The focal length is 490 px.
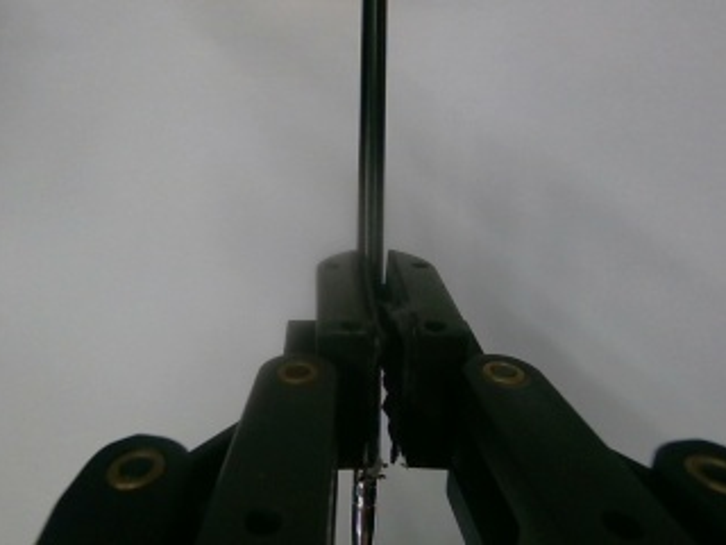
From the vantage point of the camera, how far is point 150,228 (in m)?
0.196

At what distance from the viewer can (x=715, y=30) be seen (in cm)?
21.7

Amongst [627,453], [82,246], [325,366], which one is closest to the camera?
[325,366]

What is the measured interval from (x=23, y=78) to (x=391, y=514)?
0.808ft

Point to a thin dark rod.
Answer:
(370, 126)

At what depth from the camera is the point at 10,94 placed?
0.704 ft

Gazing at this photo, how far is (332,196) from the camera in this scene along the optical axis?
0.652 ft

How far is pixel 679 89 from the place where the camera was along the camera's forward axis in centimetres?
21.0

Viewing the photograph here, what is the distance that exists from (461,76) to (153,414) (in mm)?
185

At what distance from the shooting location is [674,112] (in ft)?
0.680

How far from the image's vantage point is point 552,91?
0.690 ft

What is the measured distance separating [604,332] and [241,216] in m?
0.143

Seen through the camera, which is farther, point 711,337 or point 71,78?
point 71,78

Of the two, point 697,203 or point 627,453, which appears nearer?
point 627,453

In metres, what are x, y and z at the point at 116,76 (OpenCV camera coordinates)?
(-0.113, -0.090, 0.217)

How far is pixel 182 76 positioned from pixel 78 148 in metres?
0.056

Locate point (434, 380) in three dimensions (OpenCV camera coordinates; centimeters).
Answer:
(1.1, 1.7, 7.8)

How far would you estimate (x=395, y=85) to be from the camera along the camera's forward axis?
212 millimetres
